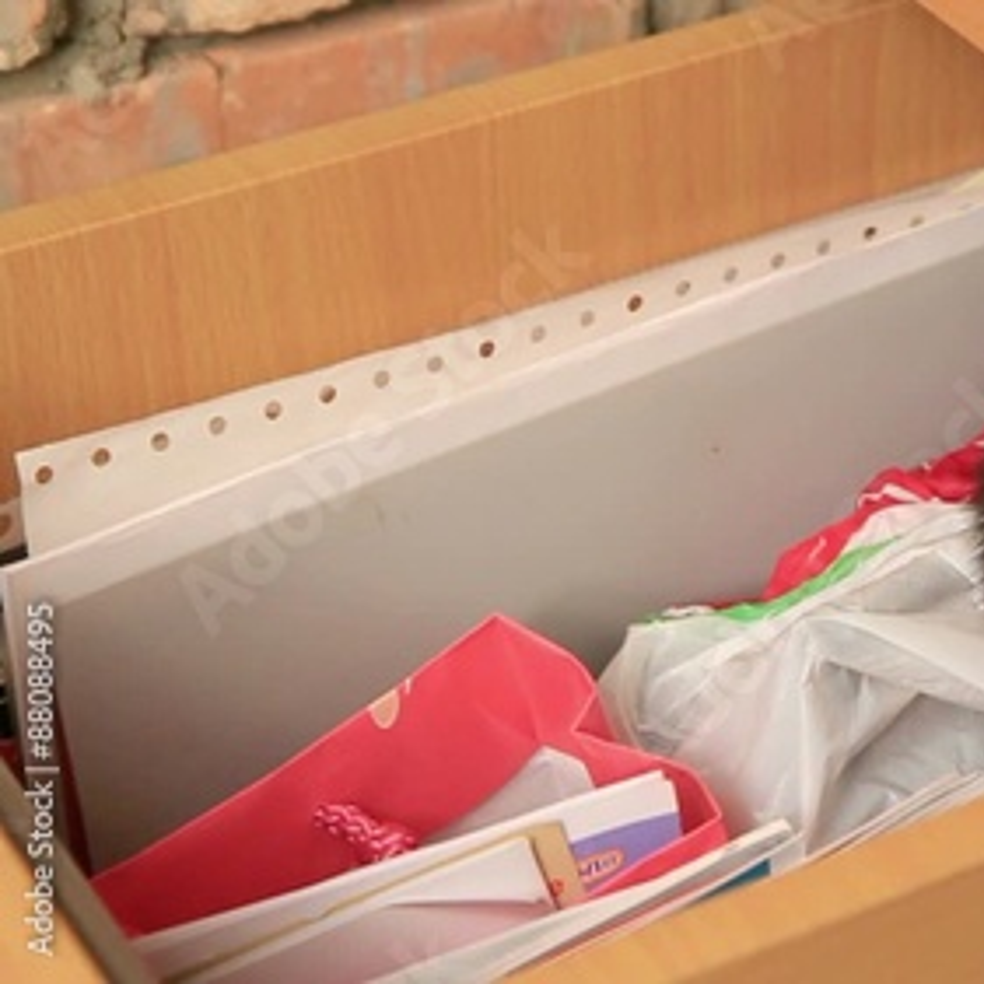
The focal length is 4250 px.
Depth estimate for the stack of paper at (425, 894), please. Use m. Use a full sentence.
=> The stack of paper at (425, 894) appears at a camera distance of 1.25m.
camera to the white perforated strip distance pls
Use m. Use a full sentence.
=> The white perforated strip lies at roughly 1.41m from the camera.
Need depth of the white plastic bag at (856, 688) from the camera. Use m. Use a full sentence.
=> The white plastic bag at (856, 688) has a depth from the camera of 1.36m.
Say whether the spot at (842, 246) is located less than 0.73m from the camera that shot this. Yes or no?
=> no
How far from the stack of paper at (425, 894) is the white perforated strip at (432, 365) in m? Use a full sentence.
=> The stack of paper at (425, 894) lies at a distance from the white perforated strip at (432, 365) of about 0.23m.
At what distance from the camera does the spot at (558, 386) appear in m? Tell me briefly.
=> The spot at (558, 386) sits 1.42m from the camera.
